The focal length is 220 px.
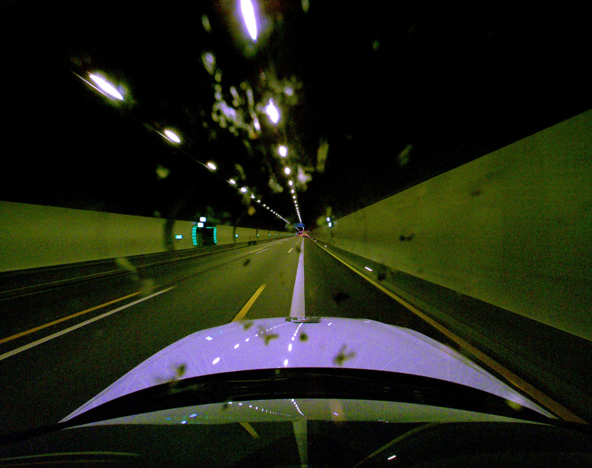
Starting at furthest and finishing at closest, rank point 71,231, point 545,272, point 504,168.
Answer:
point 71,231 → point 504,168 → point 545,272

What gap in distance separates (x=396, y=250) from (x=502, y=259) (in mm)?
4770

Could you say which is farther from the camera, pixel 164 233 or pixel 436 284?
pixel 164 233

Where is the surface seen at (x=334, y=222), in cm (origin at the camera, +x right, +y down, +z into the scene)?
(417, -124, 2670)

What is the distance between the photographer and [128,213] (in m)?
16.1

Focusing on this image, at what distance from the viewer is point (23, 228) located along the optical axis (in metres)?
10.3

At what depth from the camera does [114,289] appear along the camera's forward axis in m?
6.19

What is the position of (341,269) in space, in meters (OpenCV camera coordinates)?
(1.78, 1.56, 9.54)

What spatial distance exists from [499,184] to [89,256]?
18.8 metres

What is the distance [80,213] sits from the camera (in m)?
12.6

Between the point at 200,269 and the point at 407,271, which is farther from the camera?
the point at 200,269

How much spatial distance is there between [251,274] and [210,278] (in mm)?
1530

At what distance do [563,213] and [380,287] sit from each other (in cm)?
385

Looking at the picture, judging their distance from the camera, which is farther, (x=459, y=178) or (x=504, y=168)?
(x=459, y=178)

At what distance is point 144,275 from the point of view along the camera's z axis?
8.42m

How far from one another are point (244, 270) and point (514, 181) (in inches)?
335

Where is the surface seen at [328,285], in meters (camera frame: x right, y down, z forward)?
(0.82, 1.55, 6.56)

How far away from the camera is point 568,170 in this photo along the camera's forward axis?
10.6 ft

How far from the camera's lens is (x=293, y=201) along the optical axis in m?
43.2

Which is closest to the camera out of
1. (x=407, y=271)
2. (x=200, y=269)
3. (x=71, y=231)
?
(x=407, y=271)

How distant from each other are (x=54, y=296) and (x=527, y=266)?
10.3m

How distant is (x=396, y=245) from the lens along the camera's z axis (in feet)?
30.1

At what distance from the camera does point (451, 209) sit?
585 cm
